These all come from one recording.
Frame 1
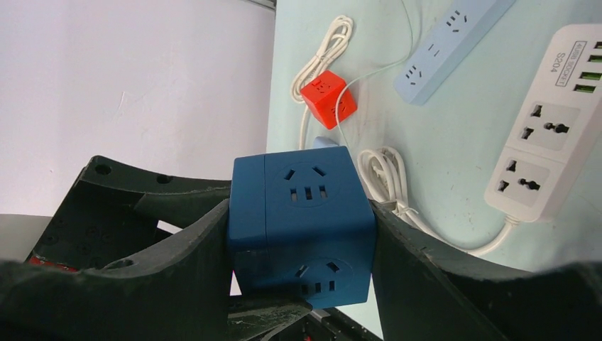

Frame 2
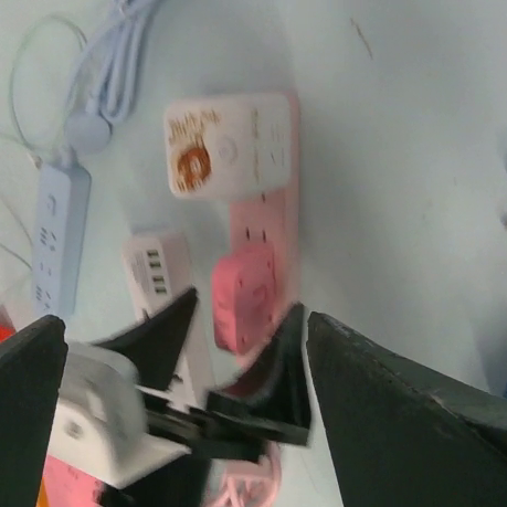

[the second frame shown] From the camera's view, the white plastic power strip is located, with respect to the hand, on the left.
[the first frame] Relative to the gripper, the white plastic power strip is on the right.
